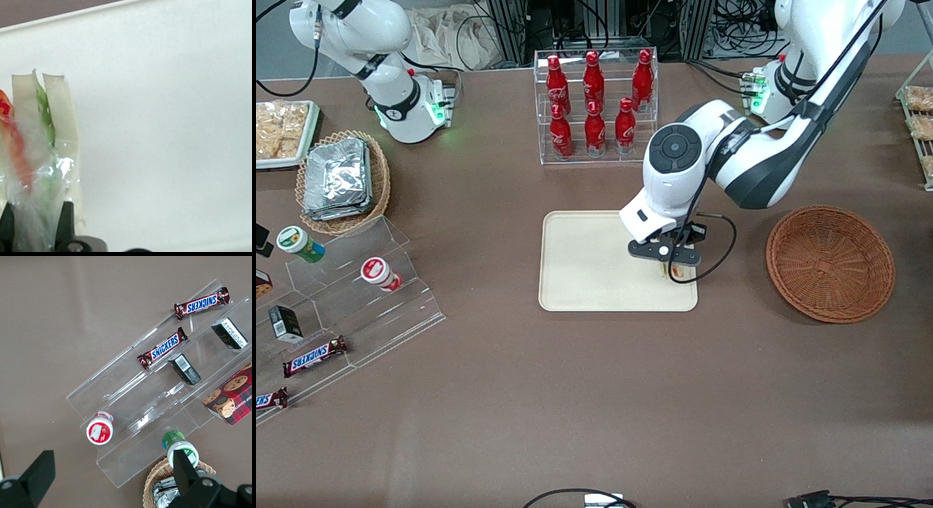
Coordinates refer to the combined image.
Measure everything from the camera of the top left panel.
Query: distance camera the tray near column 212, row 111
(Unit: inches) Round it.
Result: about 13 in
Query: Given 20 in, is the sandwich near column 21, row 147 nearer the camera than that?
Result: yes
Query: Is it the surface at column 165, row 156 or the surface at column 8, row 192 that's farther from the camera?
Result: the surface at column 165, row 156
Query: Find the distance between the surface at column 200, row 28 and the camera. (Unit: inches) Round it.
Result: about 13 in
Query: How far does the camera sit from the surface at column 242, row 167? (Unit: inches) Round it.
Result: about 14 in
